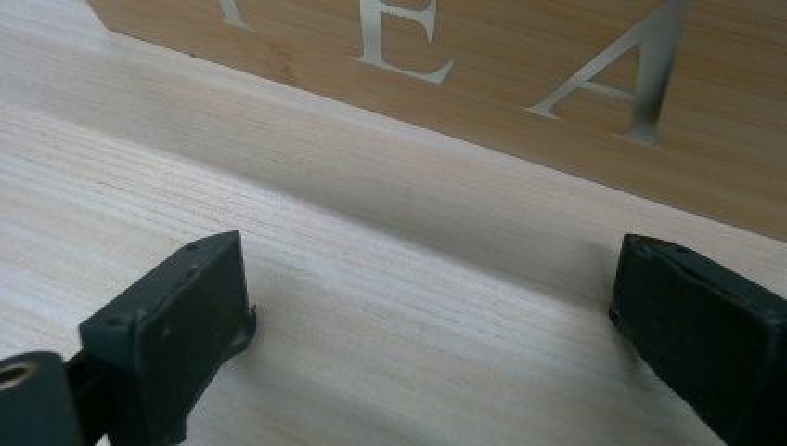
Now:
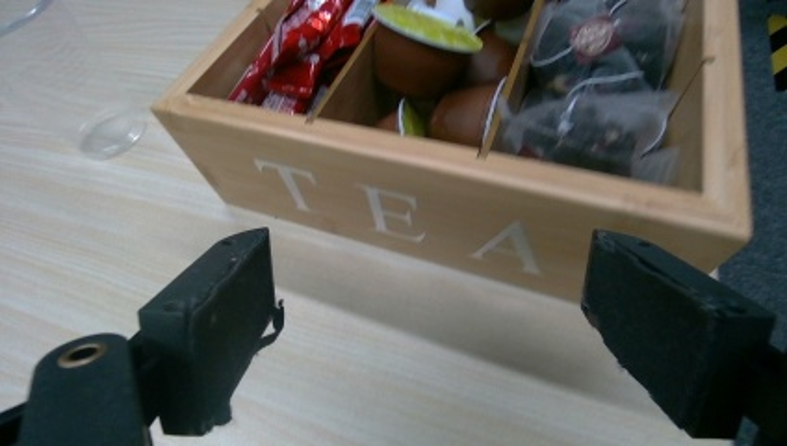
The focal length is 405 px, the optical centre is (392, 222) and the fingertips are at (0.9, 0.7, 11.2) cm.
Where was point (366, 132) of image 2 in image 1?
out of view
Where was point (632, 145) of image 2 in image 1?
out of view
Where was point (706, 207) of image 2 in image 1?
out of view
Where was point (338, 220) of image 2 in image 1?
[296, 45]
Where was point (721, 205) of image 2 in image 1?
out of view
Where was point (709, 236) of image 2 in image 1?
out of view
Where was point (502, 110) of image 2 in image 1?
out of view
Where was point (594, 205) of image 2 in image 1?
out of view
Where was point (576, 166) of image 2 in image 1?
out of view
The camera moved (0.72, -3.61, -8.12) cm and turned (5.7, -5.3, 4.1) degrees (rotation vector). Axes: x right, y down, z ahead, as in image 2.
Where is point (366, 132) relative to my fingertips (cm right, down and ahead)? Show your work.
Match in image 1: out of view, so can't triangulate
Depth ≈ 15.4 cm
Right of the camera = (x − centre x) × depth ÷ focal length = (366 − 392) × 15.4 ÷ 405 = -1.0 cm
Down from the camera = (y − centre y) × depth ÷ focal length = (132 − 222) × 15.4 ÷ 405 = -3.4 cm
Offset = (right, down, depth) − fingertips = (-1.0, -3.4, 15.4) − (0.9, 0.7, 11.2) = (-1.9, -4.1, 4.2) cm
Between the fingers? no
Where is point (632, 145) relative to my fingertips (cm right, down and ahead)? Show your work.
Match in image 1: out of view, so can't triangulate
Depth ≈ 14.9 cm
Right of the camera = (x − centre x) × depth ÷ focal length = (632 − 392) × 14.9 ÷ 405 = 8.8 cm
Down from the camera = (y − centre y) × depth ÷ focal length = (145 − 222) × 14.9 ÷ 405 = -2.8 cm
Offset = (right, down, depth) − fingertips = (8.8, -2.8, 14.9) − (0.9, 0.7, 11.2) = (7.9, -3.5, 3.7) cm
Between the fingers? no
